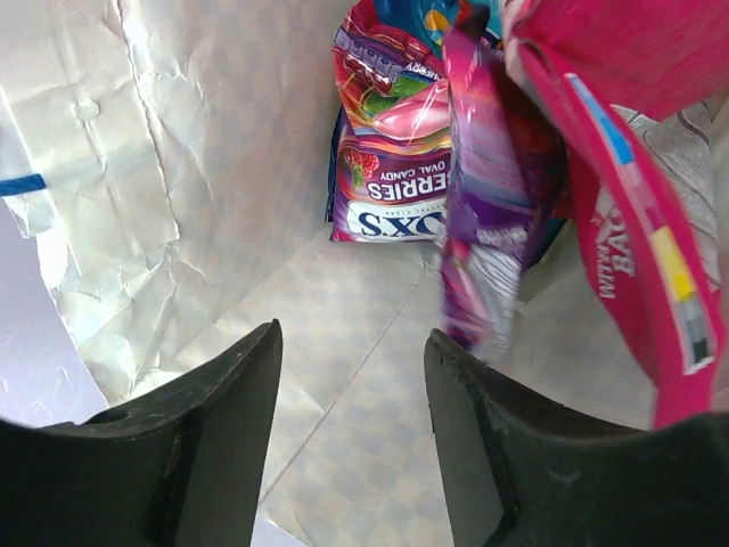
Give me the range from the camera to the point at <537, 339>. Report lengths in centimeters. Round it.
roughly 26 centimeters
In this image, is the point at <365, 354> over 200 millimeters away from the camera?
yep
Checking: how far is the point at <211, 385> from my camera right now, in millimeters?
roughly 89 millimeters
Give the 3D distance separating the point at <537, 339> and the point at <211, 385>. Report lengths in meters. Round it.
roughly 0.21 meters
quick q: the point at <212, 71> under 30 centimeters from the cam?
yep
